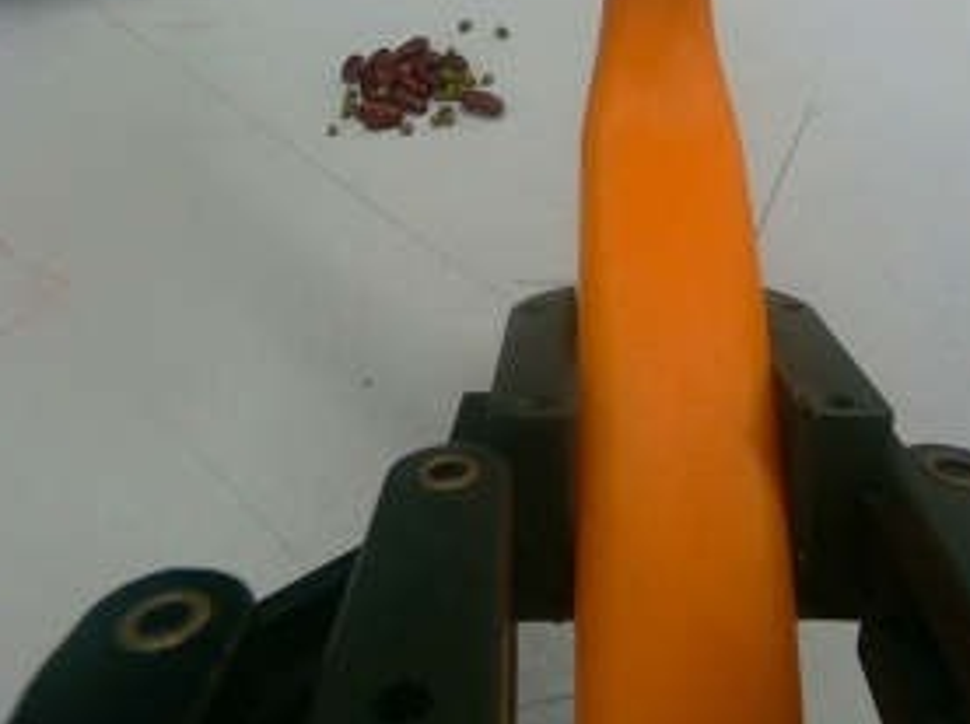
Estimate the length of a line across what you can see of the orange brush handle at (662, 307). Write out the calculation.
Actual size ≈ 2.3 cm
Opposite edges: (579, 307), (765, 307)
Size in pixels = 765 − 579 = 186 px
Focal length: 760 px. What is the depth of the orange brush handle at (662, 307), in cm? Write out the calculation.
Distance = focal length × actual size ÷ size in pixels = 760 × 2.3 ÷ 186 = 9.4 cm
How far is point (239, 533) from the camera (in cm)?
19.3
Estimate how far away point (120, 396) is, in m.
0.216
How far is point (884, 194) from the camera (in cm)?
26.4
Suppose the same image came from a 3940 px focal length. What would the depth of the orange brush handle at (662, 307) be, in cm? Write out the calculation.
Distance = focal length × actual size ÷ size in pixels = 3940 × 2.3 ÷ 186 = 48.7 cm
